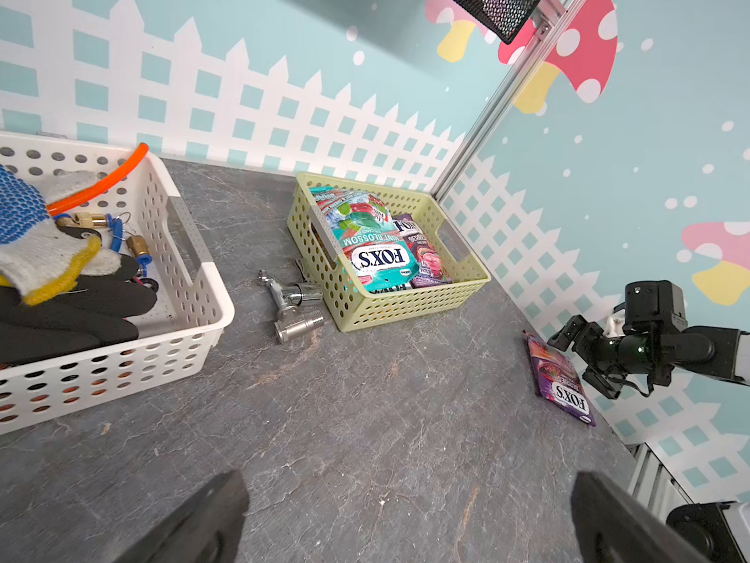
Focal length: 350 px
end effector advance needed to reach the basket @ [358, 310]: 30.2 centimeters
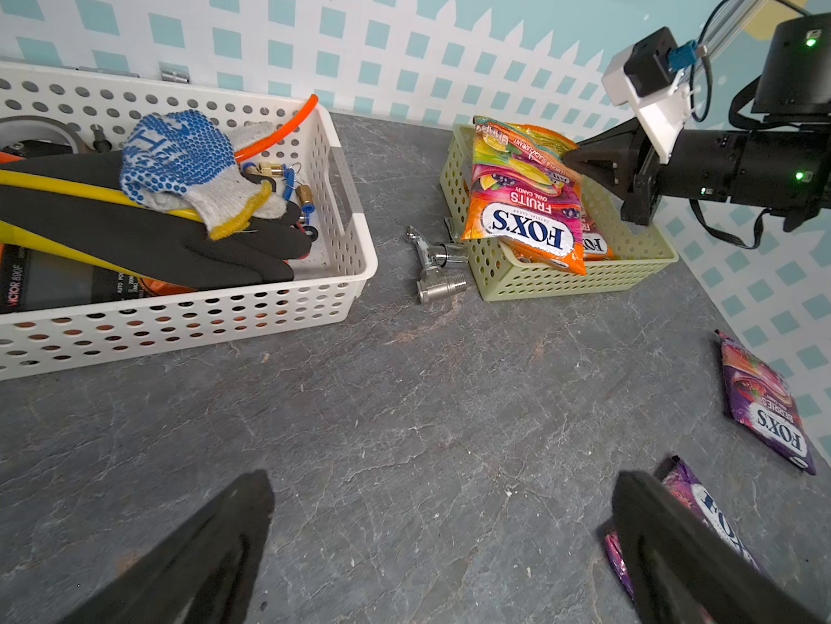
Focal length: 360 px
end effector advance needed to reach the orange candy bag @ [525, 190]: 32.7 centimeters
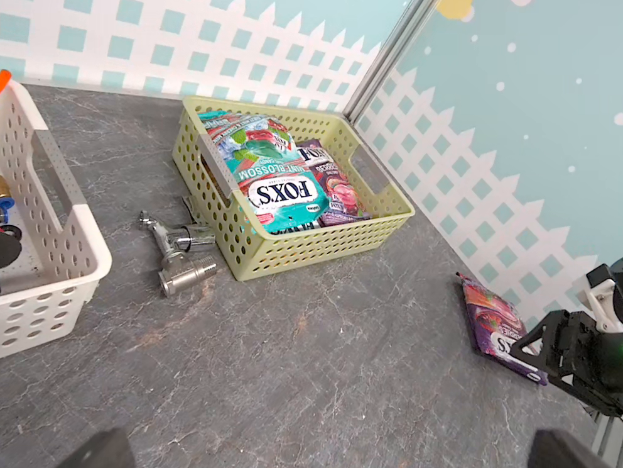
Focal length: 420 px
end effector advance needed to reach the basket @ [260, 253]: 30.8 centimeters
